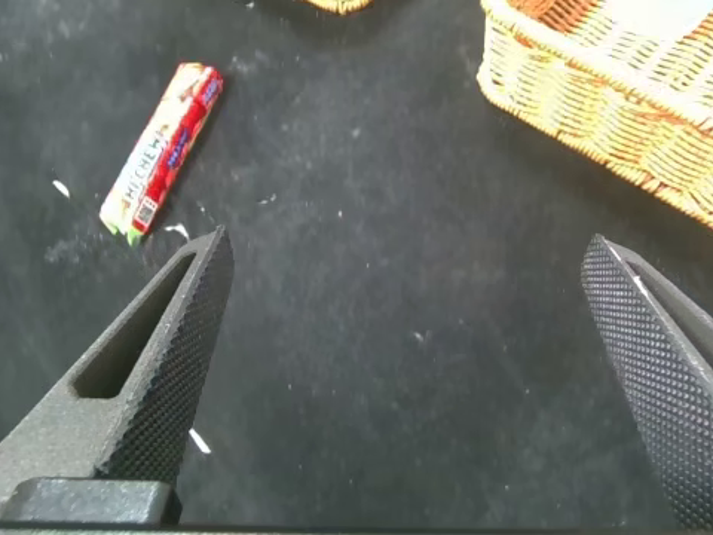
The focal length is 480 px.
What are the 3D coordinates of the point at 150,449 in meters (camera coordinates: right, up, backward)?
(-0.034, -0.030, -0.080)

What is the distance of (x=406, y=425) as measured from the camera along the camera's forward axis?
247mm

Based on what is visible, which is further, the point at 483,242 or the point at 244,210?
the point at 244,210

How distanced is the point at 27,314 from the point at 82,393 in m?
0.30

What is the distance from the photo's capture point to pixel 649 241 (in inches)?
9.86

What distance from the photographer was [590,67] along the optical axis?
0.22 meters

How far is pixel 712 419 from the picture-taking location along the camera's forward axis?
81mm

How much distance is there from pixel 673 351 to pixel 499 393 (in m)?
0.16

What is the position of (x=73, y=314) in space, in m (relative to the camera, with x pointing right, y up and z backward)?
(-0.184, -0.030, -0.317)

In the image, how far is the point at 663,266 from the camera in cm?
24.4

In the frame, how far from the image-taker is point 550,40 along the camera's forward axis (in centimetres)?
22.8

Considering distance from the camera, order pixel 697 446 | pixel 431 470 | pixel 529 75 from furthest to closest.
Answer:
pixel 529 75, pixel 431 470, pixel 697 446

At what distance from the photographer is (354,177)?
0.30 m

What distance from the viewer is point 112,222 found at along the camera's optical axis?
31.8 cm

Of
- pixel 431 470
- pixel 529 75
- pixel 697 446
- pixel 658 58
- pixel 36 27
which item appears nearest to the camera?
pixel 697 446

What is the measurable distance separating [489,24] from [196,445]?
281mm

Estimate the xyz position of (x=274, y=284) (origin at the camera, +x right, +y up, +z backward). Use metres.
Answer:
(-0.049, -0.010, -0.293)

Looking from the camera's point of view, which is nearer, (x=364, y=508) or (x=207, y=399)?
(x=364, y=508)

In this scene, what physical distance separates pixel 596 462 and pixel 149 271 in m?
0.28

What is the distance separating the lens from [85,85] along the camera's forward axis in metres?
0.39

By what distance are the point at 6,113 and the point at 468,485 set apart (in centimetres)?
44.1

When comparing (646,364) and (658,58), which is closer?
(646,364)

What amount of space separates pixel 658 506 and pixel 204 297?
0.729ft
